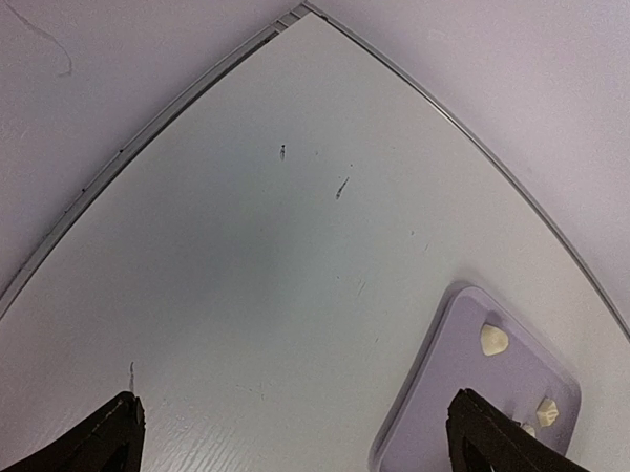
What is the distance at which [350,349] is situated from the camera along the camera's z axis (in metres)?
0.281

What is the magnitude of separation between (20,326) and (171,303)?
0.119 metres

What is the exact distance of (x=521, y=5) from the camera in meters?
0.278

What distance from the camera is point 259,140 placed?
0.997 feet

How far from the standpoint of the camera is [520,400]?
1.112ft

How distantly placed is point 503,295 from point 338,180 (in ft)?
0.760

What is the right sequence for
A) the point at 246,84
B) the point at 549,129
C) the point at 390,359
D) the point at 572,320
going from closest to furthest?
the point at 390,359 → the point at 246,84 → the point at 549,129 → the point at 572,320

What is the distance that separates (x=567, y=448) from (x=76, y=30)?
0.650m

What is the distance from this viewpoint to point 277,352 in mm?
258

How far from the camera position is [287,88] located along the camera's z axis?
1.088 ft

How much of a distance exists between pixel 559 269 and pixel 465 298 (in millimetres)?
214

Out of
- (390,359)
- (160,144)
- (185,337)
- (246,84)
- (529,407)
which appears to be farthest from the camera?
(529,407)

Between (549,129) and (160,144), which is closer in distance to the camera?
(160,144)

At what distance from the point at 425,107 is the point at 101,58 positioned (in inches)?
14.04

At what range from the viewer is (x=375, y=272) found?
31.0cm

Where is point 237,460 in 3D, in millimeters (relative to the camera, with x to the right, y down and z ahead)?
(-55, 166, 223)

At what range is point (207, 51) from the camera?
28.3cm

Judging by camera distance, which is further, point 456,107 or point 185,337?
point 456,107

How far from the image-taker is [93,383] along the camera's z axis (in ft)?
0.659

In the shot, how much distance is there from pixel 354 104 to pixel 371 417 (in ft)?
0.996

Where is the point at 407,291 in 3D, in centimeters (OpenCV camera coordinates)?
(8.5, 5.0, 31.7)

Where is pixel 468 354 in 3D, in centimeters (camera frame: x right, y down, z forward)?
(15.6, 11.8, 32.4)

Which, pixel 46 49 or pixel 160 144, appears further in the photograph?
pixel 160 144
